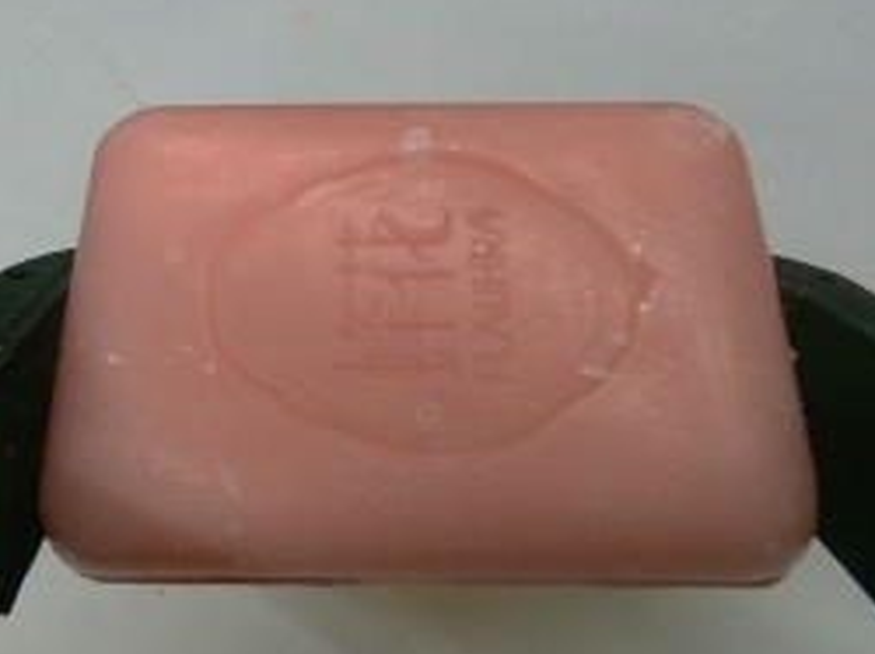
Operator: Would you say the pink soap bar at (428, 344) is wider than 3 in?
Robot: no
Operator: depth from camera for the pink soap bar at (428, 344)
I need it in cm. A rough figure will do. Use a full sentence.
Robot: The distance between the lens and the pink soap bar at (428, 344) is 8 cm.
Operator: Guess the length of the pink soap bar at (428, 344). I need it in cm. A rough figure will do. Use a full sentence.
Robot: Physically, the pink soap bar at (428, 344) is about 7 cm in length.
